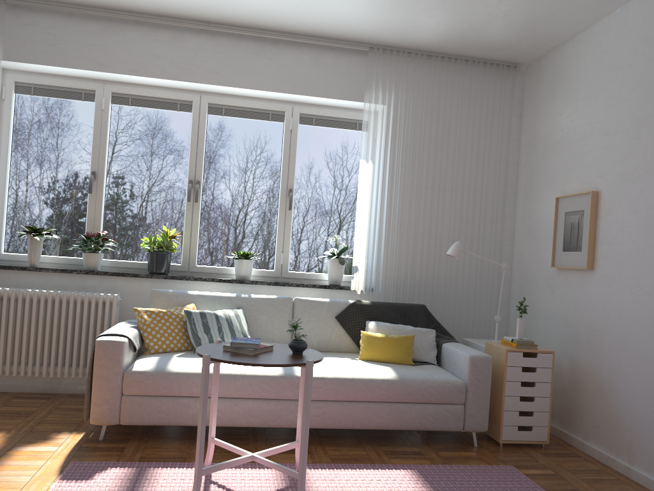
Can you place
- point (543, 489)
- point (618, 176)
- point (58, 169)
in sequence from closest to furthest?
point (543, 489)
point (618, 176)
point (58, 169)

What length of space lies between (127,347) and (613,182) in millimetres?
3190

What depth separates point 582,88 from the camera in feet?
13.2

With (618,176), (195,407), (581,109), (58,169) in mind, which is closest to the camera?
(195,407)

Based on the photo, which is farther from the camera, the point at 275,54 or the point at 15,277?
the point at 275,54

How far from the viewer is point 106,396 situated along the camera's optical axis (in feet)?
10.6

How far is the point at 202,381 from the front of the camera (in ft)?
8.19

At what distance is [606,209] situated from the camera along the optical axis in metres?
3.68

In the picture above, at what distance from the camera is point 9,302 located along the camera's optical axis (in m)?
4.08

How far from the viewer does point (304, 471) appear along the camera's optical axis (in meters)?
2.53

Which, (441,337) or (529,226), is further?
(529,226)

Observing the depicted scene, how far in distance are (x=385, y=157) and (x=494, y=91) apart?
1.11 meters

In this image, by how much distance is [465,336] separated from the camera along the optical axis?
15.5 ft

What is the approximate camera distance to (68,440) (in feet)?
10.7

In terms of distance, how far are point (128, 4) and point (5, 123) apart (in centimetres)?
135

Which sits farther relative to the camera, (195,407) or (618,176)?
(618,176)

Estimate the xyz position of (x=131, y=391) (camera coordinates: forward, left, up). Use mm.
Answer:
(3265, 1125, -784)

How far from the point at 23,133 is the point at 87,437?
2517 millimetres

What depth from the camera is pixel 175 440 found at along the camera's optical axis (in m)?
3.40

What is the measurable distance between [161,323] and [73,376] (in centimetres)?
91

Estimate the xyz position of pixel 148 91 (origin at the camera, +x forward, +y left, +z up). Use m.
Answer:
(4.58, 1.44, 1.33)

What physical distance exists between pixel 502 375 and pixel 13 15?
4351 mm

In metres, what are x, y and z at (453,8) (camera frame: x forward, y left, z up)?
(3.86, -0.86, 1.68)
